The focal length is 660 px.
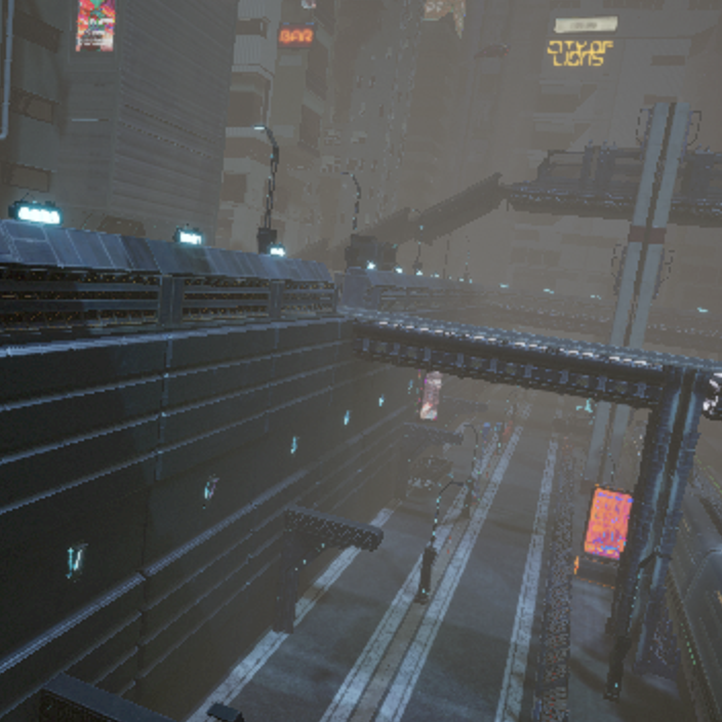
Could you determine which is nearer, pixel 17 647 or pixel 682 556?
pixel 17 647

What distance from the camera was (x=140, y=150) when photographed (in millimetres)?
29795

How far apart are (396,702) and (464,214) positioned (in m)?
38.0

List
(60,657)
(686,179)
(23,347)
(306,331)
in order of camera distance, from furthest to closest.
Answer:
(686,179), (306,331), (60,657), (23,347)

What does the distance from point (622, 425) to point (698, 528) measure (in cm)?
1624

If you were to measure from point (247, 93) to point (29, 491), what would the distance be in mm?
51970

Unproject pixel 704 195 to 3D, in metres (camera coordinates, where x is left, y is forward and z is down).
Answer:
(-22.71, 45.72, -11.03)

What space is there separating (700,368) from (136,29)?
87.2ft

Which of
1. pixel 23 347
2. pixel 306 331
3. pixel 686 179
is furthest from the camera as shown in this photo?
pixel 686 179

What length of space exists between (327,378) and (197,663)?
37.0ft

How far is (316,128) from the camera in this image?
6270cm

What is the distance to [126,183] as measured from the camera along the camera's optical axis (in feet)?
95.9

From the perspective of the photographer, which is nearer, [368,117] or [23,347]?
[23,347]

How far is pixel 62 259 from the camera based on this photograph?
12294mm

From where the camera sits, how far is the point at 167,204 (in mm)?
32386

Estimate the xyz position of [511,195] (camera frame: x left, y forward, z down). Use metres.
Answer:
(-10.90, 49.50, -12.20)

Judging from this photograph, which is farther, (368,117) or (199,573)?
(368,117)

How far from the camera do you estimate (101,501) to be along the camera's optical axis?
539 inches

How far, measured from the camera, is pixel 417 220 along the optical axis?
56652 mm

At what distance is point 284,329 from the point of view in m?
21.3

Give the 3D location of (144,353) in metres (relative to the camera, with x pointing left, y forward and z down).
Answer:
(4.87, 14.29, -0.16)

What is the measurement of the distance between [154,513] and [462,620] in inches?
660

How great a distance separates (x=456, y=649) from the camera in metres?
25.8
